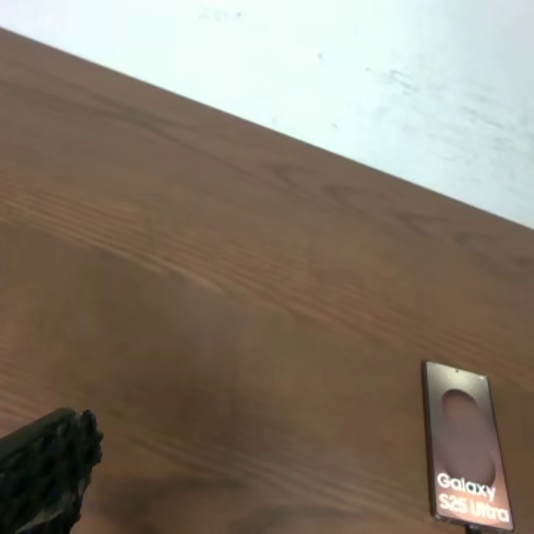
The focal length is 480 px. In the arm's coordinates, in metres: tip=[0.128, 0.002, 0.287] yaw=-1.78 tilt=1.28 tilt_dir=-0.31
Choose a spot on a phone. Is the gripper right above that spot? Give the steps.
Phone: pixel (467, 472)
Spot straight below the gripper: below the image
Error right in the image ≈ 0.247 m
Error up in the image ≈ 0.143 m
Image right, in the arm's axes = (cos(yaw), sin(yaw)) = (cos(-1.78), sin(-1.78)) = (-0.208, -0.978)
Image up, in the arm's axes = (-sin(yaw), cos(yaw)) = (0.978, -0.208)
Move = error right × image right + error up × image up = 0.247 × (-0.208, -0.978) + 0.143 × (0.978, -0.208) = (0.088, -0.271) m
New position = tip + move = (0.128, 0.002) + (0.088, -0.271) = (0.216, -0.269) m
Distance to move = √(0.088² + (-0.271)²) = 0.285 m
Lined up (within 0.02 m)? 0.285 ≥ 0.02, so no
